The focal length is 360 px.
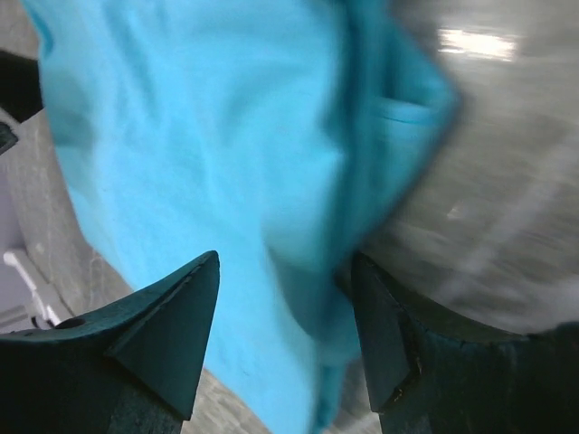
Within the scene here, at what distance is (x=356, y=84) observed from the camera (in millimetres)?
106

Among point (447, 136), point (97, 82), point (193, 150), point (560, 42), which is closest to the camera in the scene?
point (560, 42)

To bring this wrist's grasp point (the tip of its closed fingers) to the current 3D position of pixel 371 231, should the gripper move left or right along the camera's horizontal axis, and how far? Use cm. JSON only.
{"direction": "right", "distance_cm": 3.5}

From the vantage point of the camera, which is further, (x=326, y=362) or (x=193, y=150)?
(x=193, y=150)

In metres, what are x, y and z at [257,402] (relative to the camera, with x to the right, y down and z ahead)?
(-0.022, 0.103, 0.195)

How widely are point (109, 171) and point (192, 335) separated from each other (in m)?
0.162

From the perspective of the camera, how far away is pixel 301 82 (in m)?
0.111

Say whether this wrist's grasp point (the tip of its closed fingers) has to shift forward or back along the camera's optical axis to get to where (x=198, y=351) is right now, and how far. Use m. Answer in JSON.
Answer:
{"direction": "back", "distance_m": 0.032}

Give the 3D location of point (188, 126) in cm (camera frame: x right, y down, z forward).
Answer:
(-5.3, -4.4, 17.3)

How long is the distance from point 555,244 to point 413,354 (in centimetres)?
6.5

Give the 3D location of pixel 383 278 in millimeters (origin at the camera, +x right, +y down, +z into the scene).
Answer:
(26, 19, 108)

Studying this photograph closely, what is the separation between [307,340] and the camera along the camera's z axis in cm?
15.3

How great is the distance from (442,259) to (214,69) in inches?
4.28

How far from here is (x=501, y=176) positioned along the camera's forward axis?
10.5 cm

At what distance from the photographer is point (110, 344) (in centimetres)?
6.4

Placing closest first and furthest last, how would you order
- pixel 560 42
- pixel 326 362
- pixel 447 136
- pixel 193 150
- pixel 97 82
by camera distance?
pixel 560 42
pixel 447 136
pixel 326 362
pixel 193 150
pixel 97 82

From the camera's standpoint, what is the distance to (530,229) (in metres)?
0.104

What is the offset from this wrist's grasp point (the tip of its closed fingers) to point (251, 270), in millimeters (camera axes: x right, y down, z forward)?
(-16, 8, 21)

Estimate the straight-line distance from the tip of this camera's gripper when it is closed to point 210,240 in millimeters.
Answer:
56

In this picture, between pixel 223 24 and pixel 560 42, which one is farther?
pixel 223 24

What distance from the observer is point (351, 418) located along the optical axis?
18.5 centimetres

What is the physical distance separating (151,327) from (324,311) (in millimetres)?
79

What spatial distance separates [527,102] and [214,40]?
4.05 inches

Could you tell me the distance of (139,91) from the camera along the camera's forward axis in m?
0.186

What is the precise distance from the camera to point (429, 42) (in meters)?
0.107

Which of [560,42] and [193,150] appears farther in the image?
[193,150]

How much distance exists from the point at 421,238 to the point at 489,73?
57mm
